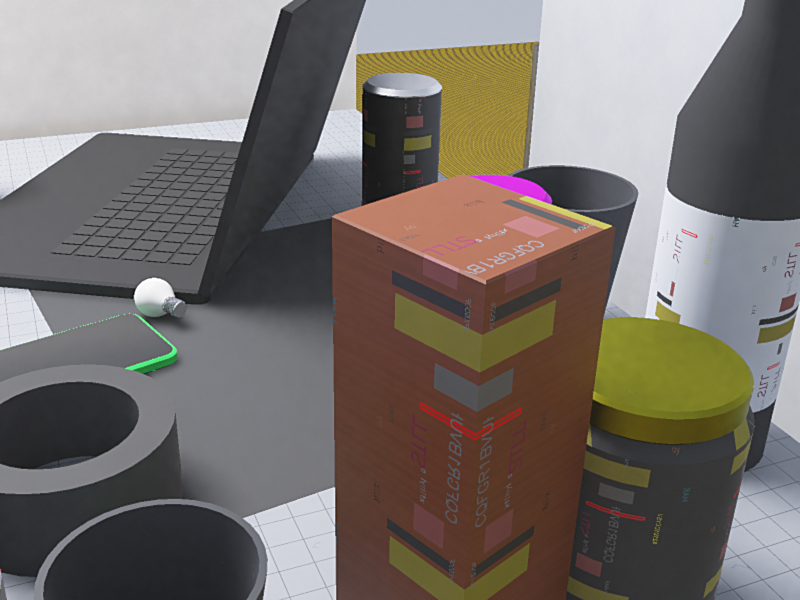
3D dist the jar at 660,463 to the can at 399,134	473mm
the jar at 660,463 distance to camera	359mm
viewer distance to the spot at 34,355	604mm
depth of the spot at 411,390	325mm
the bulb at 158,299/the can at 399,134 closer to camera	the bulb
depth of the spot at 424,339	312mm
estimated depth of the spot at 230,518	364mm
